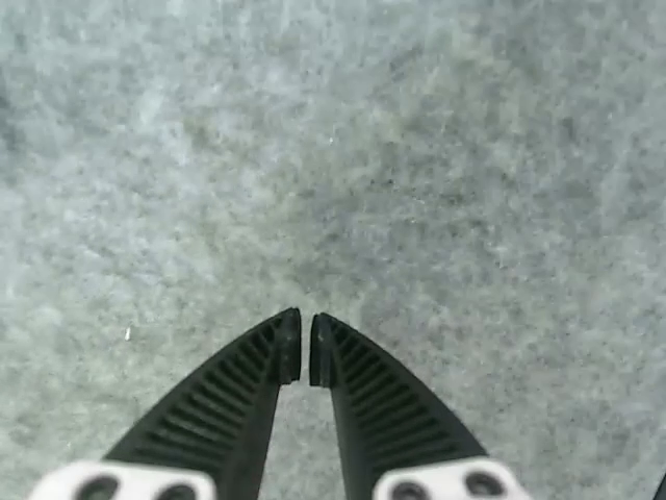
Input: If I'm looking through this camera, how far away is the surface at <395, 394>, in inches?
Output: 3.8 in.
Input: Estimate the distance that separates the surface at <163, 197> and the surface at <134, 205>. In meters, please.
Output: 0.008 m.
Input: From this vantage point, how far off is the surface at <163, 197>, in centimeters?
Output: 12.7 cm.
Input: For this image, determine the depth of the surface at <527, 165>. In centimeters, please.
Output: 12.4 cm.
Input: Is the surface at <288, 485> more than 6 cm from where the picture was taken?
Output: Yep.
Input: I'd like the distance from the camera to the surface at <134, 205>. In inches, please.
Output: 5.0 in.
